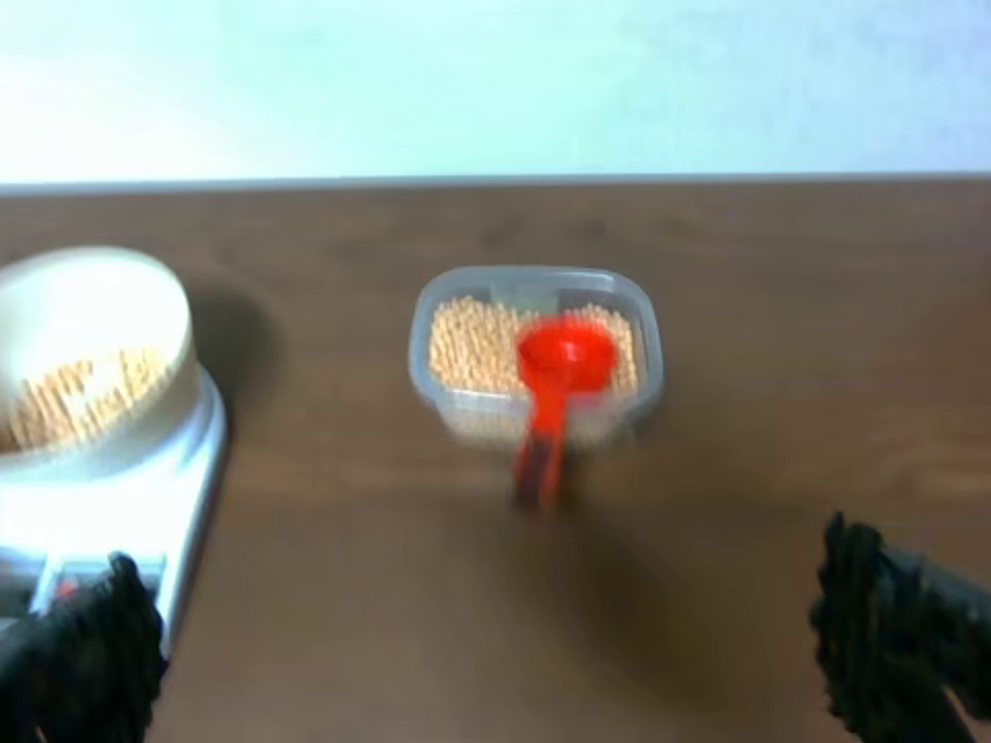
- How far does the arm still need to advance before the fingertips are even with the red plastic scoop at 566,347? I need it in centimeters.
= 34.1
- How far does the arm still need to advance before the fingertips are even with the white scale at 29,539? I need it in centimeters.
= 25.2
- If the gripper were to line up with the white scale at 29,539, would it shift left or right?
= left
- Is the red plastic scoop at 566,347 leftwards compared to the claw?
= no
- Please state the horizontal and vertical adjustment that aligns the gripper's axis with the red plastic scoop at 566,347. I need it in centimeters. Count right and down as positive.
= [6.4, 10.2]
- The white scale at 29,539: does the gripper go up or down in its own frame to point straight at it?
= down
